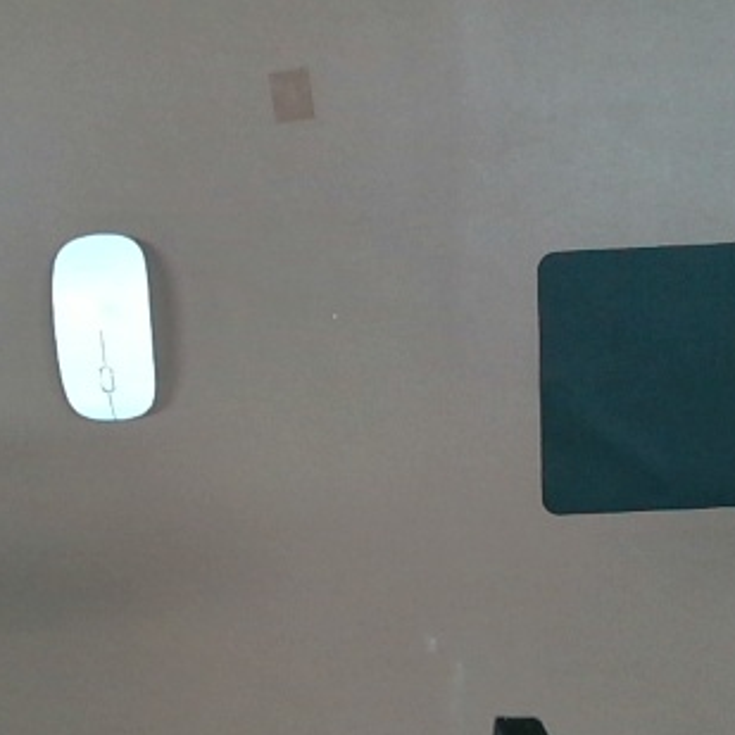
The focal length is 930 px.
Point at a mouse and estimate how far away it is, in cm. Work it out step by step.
Location: (103, 329)
Opposite edges: (96, 233), (110, 418)
Size in the image = √((110 − 96)² + (418 − 233)²) = 186 px
Physical size ≈ 11.0 cm
Distance = focal length × physical size ÷ size in the image = 930 × 11.0 ÷ 186 = 55.0 cm
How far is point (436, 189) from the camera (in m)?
0.540
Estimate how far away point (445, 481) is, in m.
0.565
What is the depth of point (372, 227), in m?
0.544
